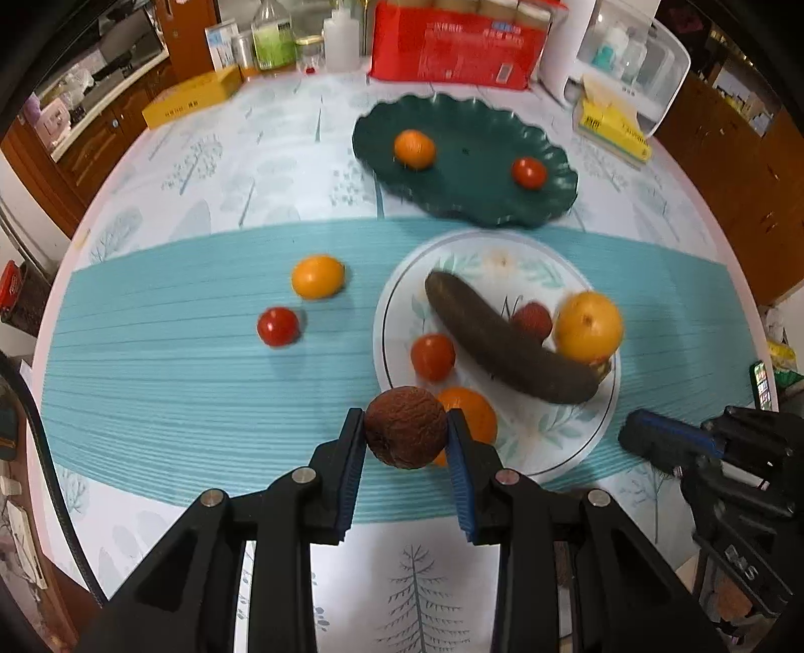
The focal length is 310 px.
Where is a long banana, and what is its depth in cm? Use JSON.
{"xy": [503, 342], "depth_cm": 17.9}
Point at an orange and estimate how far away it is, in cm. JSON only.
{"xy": [589, 327], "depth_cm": 17.6}
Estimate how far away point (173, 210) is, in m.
0.245
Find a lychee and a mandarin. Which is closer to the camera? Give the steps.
Lychee: at (531, 322), depth ≈ 19.2 cm
Mandarin: at (475, 412), depth ≈ 15.9 cm
Compare the depths: 15.9 < 19.2
Answer: mandarin
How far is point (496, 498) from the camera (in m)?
0.072
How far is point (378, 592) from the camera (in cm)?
14.7
